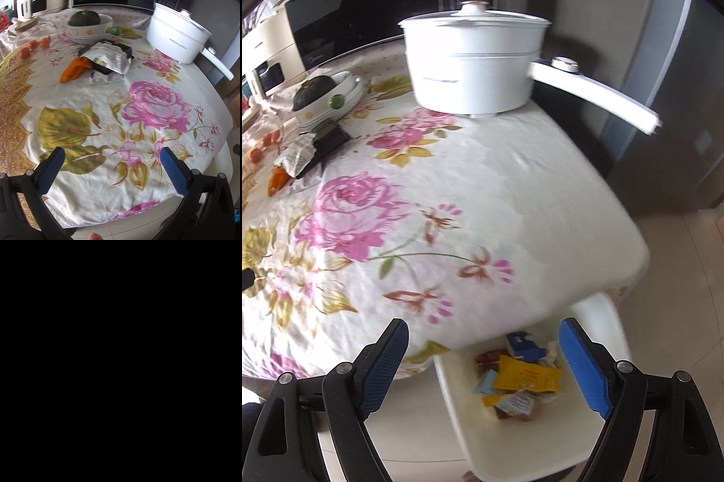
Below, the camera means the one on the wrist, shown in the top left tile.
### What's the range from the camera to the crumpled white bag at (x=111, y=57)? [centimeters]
19.3 cm.

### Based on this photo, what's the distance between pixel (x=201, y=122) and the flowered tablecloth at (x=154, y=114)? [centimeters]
14.4 cm.

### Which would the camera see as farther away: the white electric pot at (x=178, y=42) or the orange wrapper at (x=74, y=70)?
The white electric pot.

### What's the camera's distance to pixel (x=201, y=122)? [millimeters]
237 mm.

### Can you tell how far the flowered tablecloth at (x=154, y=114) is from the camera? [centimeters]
22.0 cm.

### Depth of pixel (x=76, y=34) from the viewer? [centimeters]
24.5 cm.

